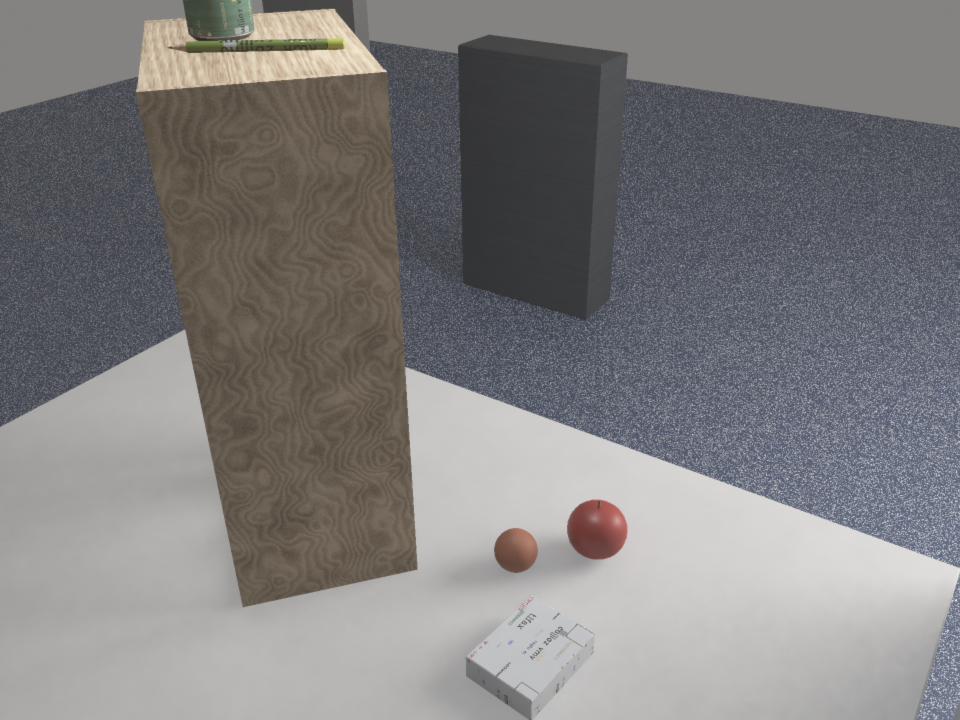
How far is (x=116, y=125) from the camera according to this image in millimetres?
4722

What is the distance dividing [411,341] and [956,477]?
5.032 feet

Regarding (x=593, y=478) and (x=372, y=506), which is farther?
(x=593, y=478)

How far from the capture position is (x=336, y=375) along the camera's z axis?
74.8 cm

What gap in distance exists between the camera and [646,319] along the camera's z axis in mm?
2884

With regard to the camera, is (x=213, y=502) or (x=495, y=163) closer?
(x=213, y=502)

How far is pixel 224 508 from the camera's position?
784mm

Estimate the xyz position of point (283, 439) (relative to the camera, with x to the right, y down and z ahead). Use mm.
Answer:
(-167, 68, 765)

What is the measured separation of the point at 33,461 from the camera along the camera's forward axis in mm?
1041

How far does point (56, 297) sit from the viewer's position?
3.052m

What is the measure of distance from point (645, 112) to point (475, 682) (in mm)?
4464

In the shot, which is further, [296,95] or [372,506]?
[372,506]

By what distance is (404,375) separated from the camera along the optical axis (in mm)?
768

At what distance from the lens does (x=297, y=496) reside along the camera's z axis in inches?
31.49

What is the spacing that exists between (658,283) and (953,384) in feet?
3.192

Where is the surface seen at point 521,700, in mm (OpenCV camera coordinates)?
(34, 278, 734)

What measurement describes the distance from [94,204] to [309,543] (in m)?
3.387
